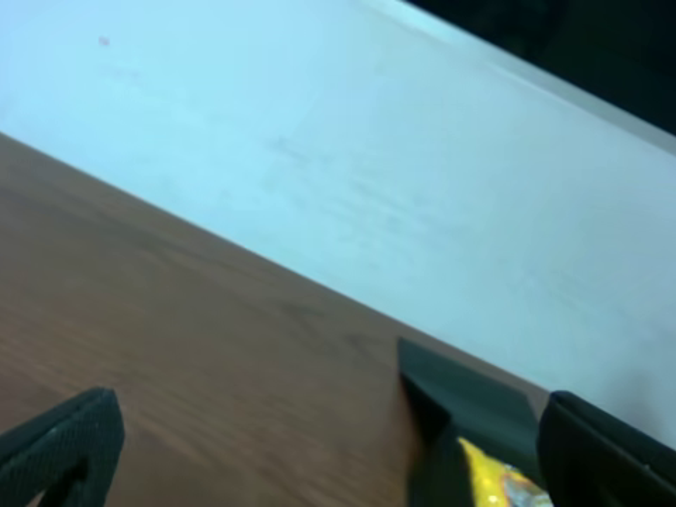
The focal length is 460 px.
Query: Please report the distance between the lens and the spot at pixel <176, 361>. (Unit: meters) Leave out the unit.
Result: 0.400
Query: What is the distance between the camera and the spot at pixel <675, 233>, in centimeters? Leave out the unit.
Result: 61.0
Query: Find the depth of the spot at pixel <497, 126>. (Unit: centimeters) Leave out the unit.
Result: 57.6
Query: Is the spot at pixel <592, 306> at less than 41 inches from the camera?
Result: yes
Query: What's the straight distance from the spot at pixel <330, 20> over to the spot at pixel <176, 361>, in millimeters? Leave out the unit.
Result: 424
